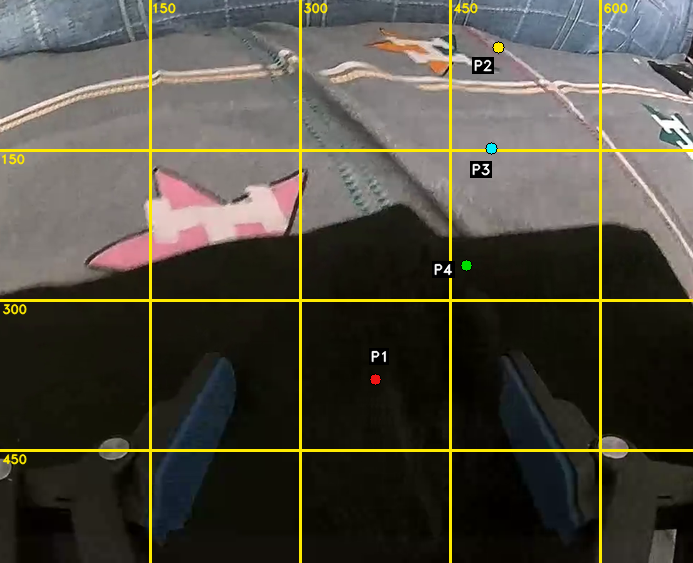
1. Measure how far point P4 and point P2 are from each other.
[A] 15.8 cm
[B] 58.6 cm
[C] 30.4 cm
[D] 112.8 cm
C
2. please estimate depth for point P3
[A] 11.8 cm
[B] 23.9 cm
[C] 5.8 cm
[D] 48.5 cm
B
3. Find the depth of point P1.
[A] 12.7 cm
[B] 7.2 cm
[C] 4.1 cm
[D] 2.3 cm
A
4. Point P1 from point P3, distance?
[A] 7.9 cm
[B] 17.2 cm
B
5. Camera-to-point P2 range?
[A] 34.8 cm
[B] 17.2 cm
A
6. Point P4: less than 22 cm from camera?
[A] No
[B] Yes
B
